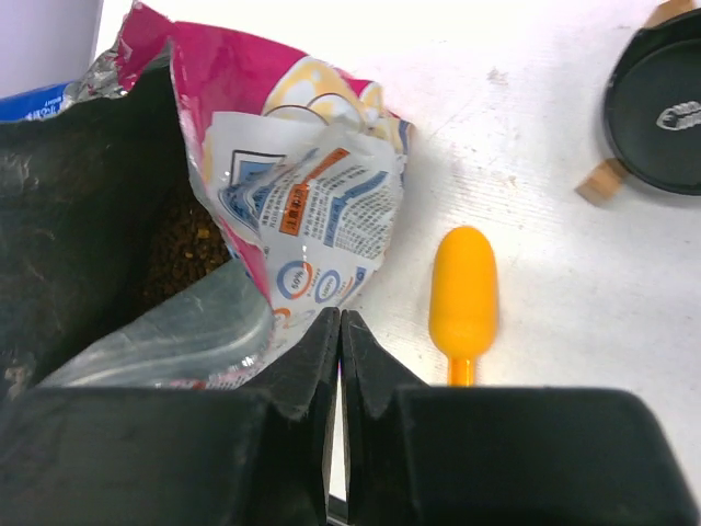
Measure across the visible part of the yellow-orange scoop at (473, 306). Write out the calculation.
Physical span ≈ 5.7 cm
Edge pixels: (431, 306), (497, 306)
Apparent span = 497 - 431 = 66 px
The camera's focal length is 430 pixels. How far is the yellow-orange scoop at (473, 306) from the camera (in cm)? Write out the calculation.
Depth = focal length × physical span / apparent span = 430 × 5.7 / 66 = 37.1 cm
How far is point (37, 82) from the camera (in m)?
0.534
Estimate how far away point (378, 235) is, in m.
0.306
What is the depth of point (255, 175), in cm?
18.4
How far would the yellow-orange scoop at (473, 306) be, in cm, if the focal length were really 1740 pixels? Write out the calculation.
Depth = focal length × physical span / apparent span = 1740 × 5.7 / 66 = 150.3 cm
